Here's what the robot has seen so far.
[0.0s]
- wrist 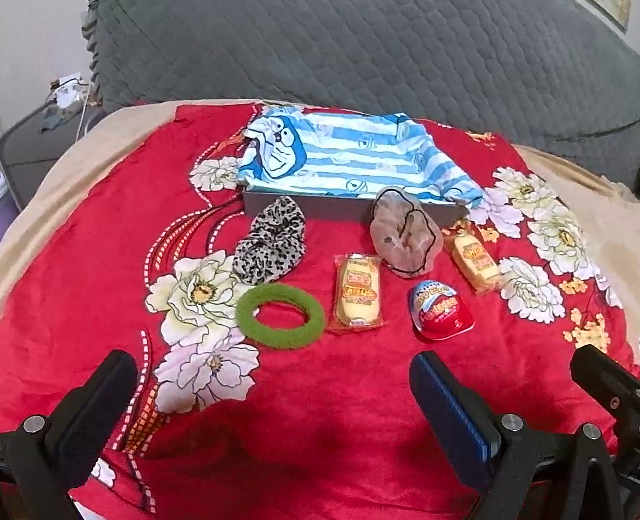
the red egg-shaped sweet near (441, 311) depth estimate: 29.6 cm
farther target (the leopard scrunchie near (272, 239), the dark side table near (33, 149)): the dark side table
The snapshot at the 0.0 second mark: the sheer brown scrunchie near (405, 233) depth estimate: 38.3 cm
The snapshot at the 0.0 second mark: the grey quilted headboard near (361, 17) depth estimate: 63.6 cm
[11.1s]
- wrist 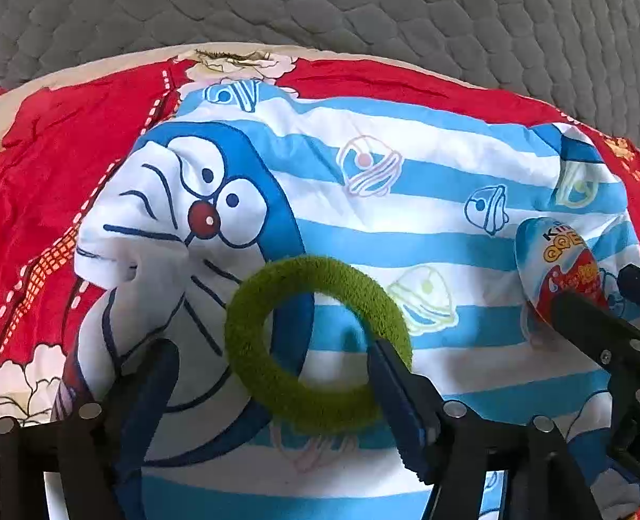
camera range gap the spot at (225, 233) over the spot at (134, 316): 6.0 cm
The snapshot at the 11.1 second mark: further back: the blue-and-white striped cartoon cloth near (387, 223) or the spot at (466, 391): the blue-and-white striped cartoon cloth near (387, 223)
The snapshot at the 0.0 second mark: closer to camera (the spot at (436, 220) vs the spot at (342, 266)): the spot at (342, 266)
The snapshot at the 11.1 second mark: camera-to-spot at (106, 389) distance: 7.9 cm
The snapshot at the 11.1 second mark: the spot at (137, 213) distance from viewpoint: 11.4 cm
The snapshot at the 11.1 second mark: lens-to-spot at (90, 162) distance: 17.0 cm
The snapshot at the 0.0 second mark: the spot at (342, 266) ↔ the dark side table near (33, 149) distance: 99.6 cm
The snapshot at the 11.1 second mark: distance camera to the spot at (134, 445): 6.4 cm
